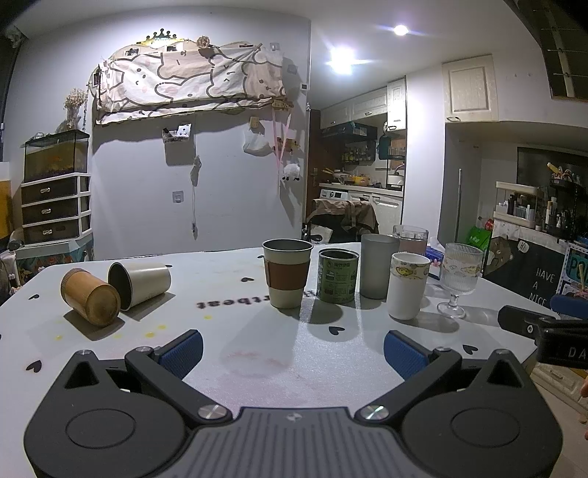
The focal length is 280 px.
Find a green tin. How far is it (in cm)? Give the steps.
Pixel: (337, 264)
Edge pixels: (318, 273), (356, 278)
Span in pixels = sqrt((356 - 318)^2 + (278 - 273)^2) = 38 px
Actual span ≈ 6.8 cm
Distance = focal length * actual span / span in pixels = 280 * 6.8 / 38 = 50.1 cm
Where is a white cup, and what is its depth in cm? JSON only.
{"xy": [409, 271], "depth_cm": 38.4}
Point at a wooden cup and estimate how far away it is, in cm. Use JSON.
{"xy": [94, 299], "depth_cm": 32.5}
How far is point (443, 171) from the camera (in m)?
1.655
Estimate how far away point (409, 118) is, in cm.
187.2
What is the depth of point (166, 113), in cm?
102.6
